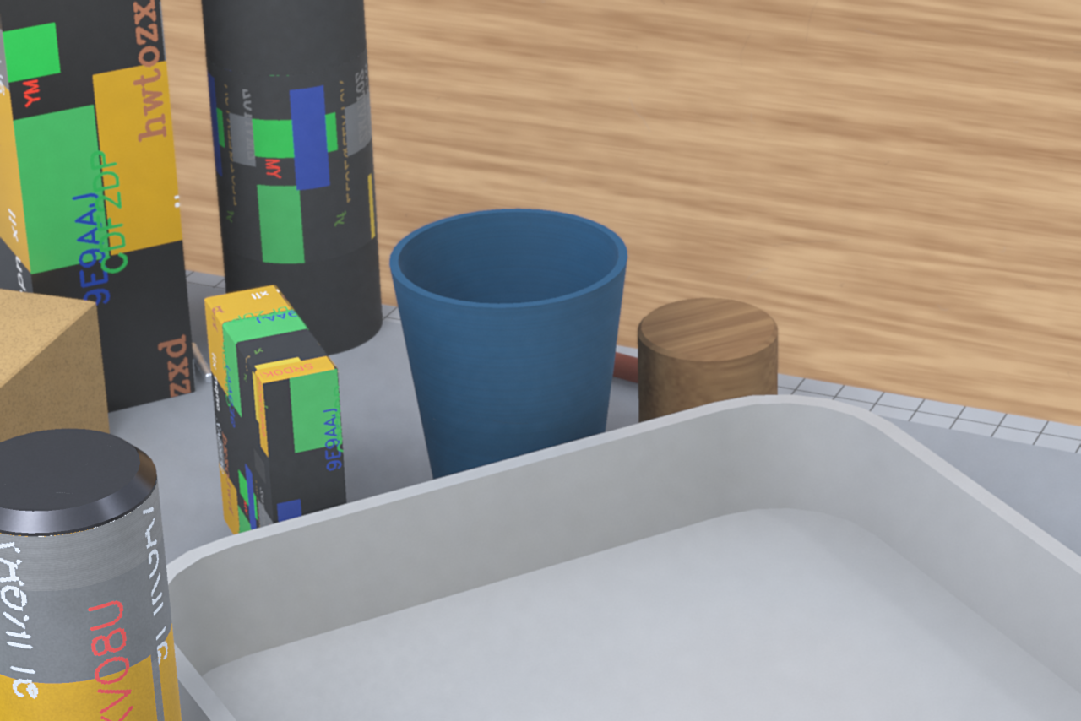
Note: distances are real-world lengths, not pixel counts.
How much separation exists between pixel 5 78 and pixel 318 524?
8.35 inches

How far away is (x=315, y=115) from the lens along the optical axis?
3.527 ft

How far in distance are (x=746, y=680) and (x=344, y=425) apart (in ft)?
0.742

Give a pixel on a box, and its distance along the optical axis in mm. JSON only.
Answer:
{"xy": [273, 411], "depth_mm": 918}

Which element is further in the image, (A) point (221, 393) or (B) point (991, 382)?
(B) point (991, 382)

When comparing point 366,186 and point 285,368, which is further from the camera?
point 366,186

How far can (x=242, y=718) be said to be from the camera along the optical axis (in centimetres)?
89.1

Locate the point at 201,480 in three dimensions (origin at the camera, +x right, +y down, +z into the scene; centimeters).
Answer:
(-11.9, 4.2, 103.3)

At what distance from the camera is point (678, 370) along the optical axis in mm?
1003

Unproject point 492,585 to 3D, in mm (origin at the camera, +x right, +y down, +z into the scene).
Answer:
(-16, 73, 957)

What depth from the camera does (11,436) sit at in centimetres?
99.0

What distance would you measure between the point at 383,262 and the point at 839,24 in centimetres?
30.8

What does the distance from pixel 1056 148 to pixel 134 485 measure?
2.439ft

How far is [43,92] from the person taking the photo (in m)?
1.019

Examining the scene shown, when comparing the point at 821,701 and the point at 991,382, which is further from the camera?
the point at 991,382

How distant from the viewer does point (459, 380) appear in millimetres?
962

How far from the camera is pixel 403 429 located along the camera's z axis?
1.063 metres

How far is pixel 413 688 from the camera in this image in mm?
903
